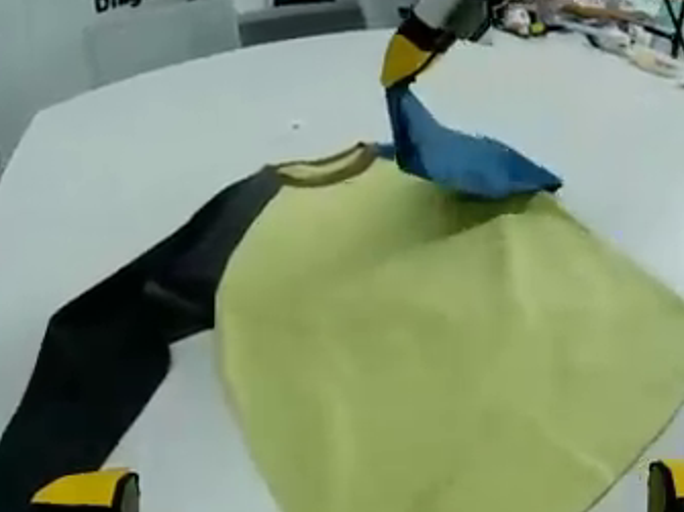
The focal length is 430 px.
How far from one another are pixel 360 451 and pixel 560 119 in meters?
0.616

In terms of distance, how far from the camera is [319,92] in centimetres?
69.4

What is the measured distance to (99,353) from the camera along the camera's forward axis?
0.283 metres

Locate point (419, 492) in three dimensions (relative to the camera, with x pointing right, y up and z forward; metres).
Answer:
(0.040, -0.129, 0.208)

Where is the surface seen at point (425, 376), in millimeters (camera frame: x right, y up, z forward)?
(53, -77, 267)

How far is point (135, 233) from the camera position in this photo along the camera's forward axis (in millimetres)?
407

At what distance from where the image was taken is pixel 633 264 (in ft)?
1.116

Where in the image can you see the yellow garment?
(440, 362)

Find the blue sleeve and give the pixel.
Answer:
[460,160]

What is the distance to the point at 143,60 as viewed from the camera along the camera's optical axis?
103.2cm

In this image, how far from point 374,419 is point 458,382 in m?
0.060

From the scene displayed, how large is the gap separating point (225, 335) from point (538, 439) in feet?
0.728

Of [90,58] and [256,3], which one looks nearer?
[90,58]

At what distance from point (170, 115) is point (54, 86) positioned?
6.890ft

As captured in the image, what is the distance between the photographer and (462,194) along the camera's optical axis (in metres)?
0.431

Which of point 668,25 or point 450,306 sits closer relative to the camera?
point 450,306

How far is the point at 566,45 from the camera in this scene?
3.820ft

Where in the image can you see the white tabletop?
(133,137)

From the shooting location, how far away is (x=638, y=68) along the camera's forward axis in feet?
3.445

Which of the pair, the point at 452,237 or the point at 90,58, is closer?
the point at 452,237
